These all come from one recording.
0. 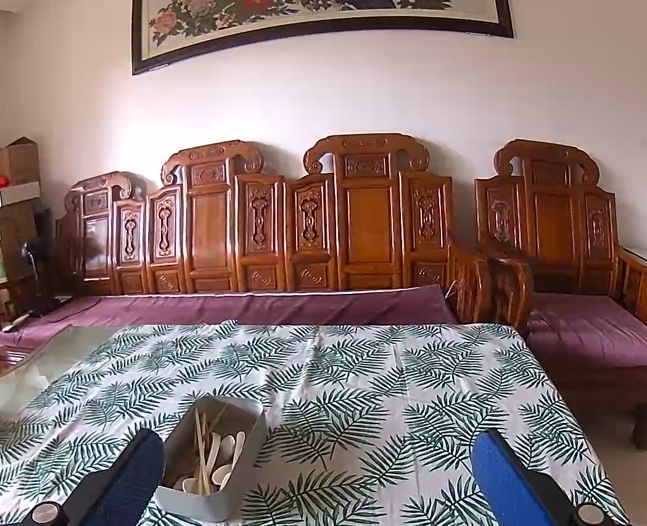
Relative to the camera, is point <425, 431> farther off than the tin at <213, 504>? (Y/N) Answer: Y.
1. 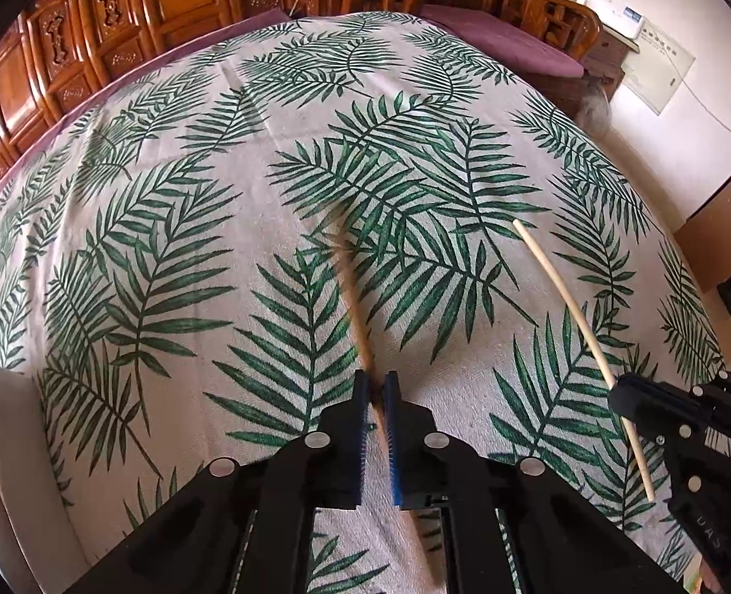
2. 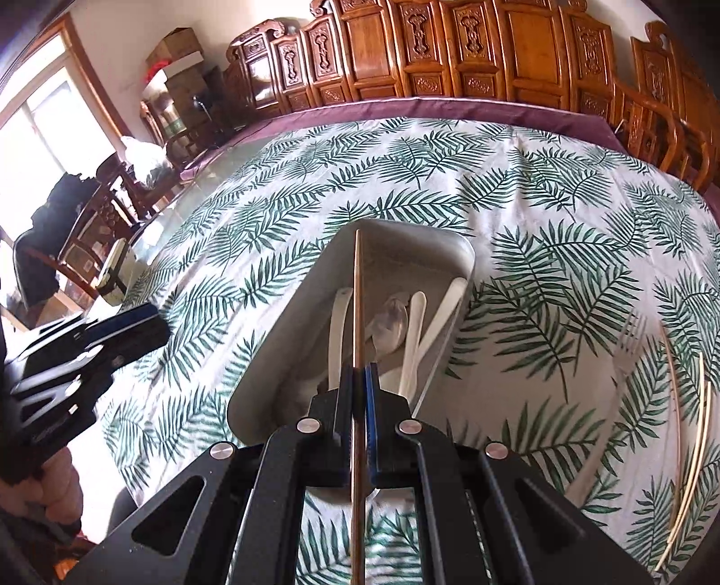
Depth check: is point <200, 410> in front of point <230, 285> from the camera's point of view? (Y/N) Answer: Y.
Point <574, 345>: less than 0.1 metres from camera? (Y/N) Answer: N.
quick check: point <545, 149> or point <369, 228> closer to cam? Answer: point <369, 228>
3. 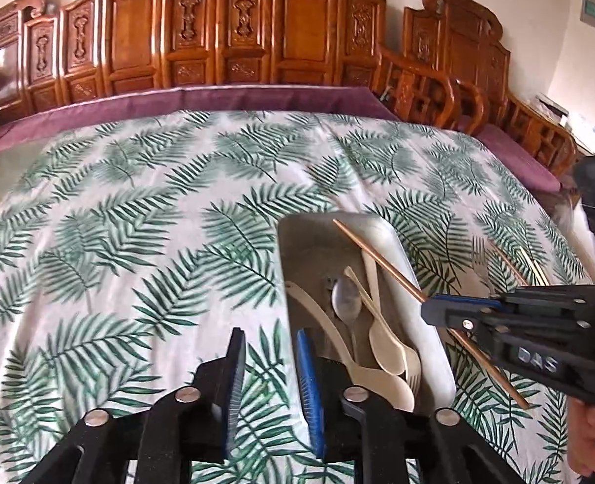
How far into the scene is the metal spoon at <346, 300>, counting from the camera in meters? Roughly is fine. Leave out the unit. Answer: 0.3
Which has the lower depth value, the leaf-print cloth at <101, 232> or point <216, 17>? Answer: leaf-print cloth at <101, 232>
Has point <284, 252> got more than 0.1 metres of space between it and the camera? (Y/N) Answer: Y.
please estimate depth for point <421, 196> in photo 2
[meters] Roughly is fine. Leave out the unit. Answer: 0.3
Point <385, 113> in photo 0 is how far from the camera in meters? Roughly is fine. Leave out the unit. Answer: 1.5
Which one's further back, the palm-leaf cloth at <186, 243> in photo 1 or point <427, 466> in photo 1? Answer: palm-leaf cloth at <186, 243> in photo 1
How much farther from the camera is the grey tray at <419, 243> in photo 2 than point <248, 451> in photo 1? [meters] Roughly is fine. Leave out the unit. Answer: 0.1
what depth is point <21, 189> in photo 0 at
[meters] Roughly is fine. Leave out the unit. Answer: 1.7
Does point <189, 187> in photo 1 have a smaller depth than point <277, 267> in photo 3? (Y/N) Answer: Y.
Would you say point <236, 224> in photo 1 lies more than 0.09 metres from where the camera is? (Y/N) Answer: Y.
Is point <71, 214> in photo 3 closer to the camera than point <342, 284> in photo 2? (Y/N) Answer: N.
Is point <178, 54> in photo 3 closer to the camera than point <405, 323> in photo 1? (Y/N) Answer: N.
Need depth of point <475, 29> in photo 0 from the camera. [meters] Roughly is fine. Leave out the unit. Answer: 1.4
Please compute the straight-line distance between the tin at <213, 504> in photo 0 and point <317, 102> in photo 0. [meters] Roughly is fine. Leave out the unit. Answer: 1.6
